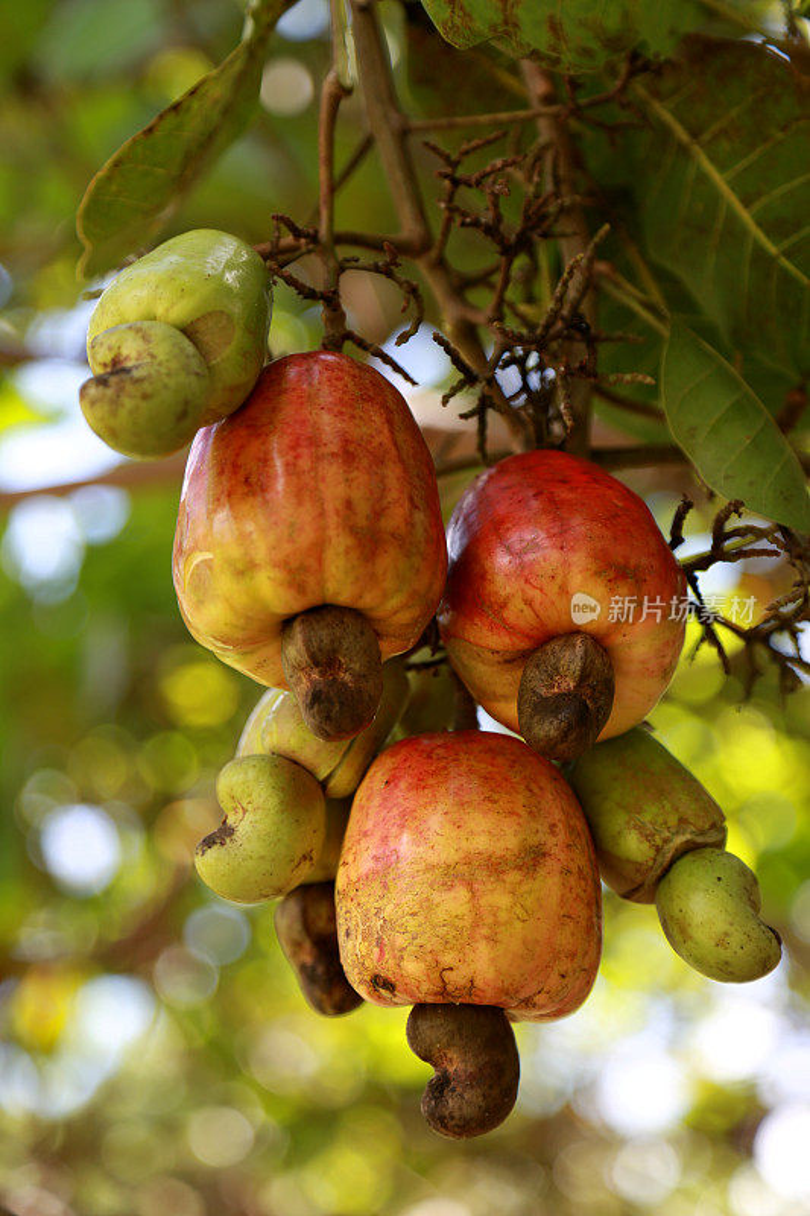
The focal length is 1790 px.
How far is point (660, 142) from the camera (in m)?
0.636
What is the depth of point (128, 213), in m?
0.549
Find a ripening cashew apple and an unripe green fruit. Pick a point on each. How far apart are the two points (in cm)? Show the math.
Ripening cashew apple: at (467, 908), depth: about 44.6 cm
Unripe green fruit: at (196, 313), depth: about 44.5 cm
Difference in the image plane: about 16.3 cm
Depth difference = 44.6 - 44.5 = 0.1 cm
Straight-line distance = sqrt(difference in the image plane^2 + depth difference^2) = sqrt(16.3^2 + 0.1^2) = 16.3 cm
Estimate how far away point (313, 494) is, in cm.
44.3
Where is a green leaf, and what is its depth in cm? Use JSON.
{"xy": [730, 432], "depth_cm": 53.6}
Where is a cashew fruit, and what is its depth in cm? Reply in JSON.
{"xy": [310, 537], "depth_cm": 44.2}
